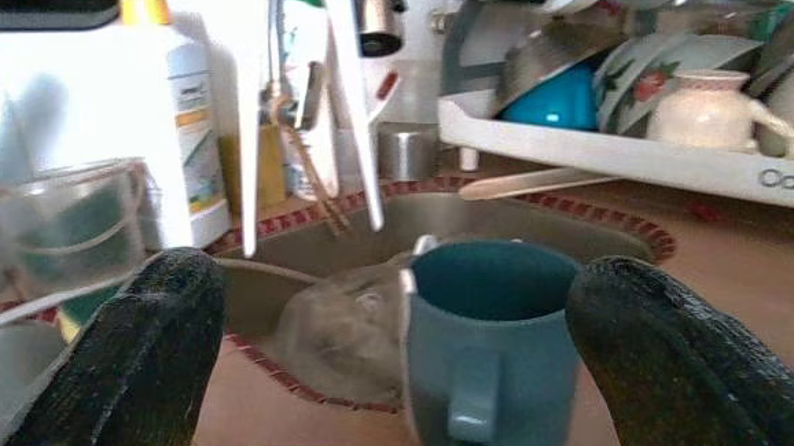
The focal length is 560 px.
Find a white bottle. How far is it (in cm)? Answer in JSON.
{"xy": [166, 63], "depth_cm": 45.6}
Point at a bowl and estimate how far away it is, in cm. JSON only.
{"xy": [563, 44], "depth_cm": 68.9}
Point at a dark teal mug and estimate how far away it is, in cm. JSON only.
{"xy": [489, 353], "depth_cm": 21.2}
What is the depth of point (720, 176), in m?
0.490
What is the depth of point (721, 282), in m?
0.423
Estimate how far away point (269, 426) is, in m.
0.291
